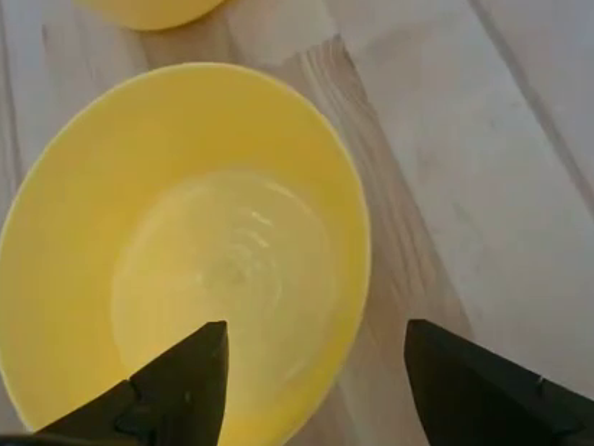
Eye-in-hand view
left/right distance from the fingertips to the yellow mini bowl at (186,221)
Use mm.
From here, 45 millimetres left.
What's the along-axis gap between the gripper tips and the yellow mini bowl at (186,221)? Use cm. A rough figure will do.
Still 7 centimetres.
